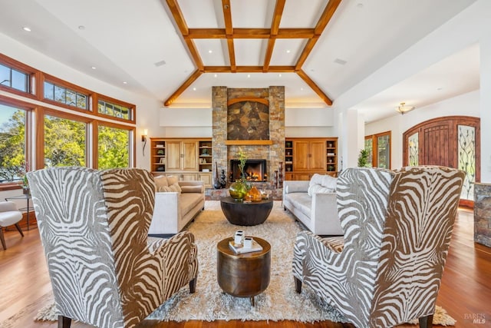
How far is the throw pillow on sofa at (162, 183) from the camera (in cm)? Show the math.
Endpoints: (161, 175), (161, 192)
Actual span ≈ 31.5 cm
Apparent span = 192 - 175 = 17 px
Focal length ≈ 220 px
Depth = focal length * actual span / apparent span = 220 * 31.5 / 17 = 407.6 cm
